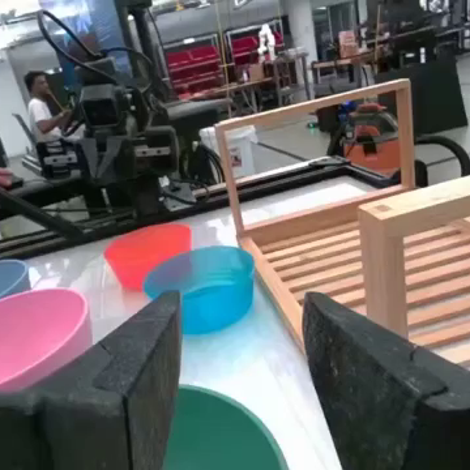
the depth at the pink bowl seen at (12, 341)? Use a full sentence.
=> The picture puts the pink bowl seen at (12, 341) at a depth of 415 mm.
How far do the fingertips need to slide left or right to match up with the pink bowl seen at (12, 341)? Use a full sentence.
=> With respect to the gripper tips, the lateral displacement of the pink bowl seen at (12, 341) is 202 mm to the left.
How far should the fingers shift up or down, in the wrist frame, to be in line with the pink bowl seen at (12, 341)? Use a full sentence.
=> From the hand camera's perspective, the pink bowl seen at (12, 341) is offset from the gripper centerline by 186 mm down.
